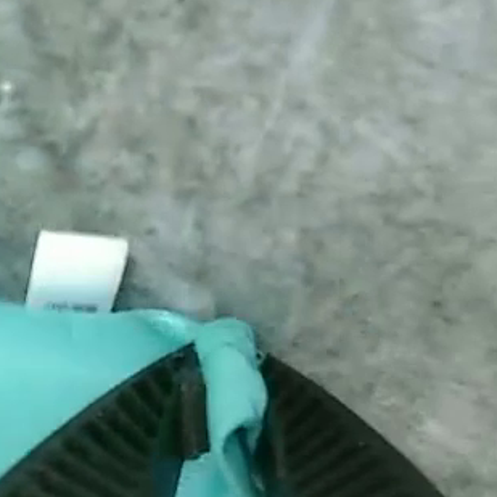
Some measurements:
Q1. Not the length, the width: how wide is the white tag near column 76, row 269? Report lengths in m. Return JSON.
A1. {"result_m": 0.015}

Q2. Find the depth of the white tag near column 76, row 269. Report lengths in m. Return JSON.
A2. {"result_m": 0.117}

